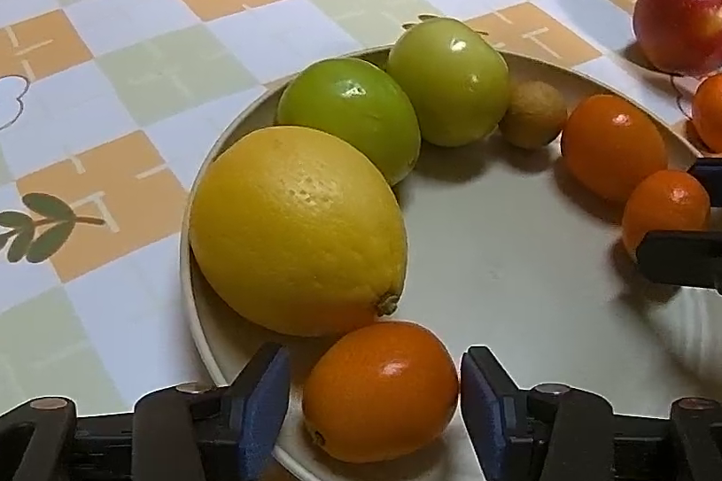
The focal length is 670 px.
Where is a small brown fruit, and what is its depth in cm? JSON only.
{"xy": [532, 112], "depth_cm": 24.0}
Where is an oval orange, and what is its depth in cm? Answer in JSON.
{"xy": [379, 402], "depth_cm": 14.0}
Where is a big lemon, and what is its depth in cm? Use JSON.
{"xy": [295, 239], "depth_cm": 16.0}
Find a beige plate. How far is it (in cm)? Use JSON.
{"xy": [562, 297], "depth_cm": 21.6}
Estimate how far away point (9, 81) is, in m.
0.262
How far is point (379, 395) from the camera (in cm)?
14.1
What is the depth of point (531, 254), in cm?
22.7
